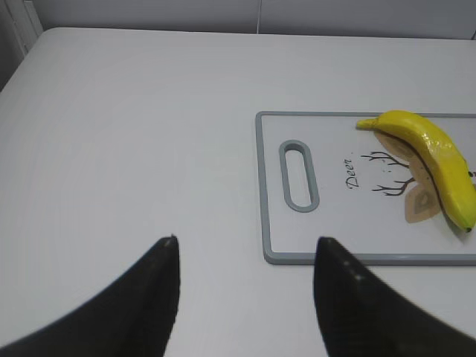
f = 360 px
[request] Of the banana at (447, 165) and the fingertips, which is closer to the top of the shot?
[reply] The banana at (447, 165)
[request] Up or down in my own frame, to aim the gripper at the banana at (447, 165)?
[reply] Down
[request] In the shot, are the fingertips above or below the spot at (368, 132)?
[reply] Below
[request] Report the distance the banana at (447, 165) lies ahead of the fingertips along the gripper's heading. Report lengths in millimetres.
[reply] Approx. 294 mm
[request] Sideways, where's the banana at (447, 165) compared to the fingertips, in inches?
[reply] 9.2 in to the right
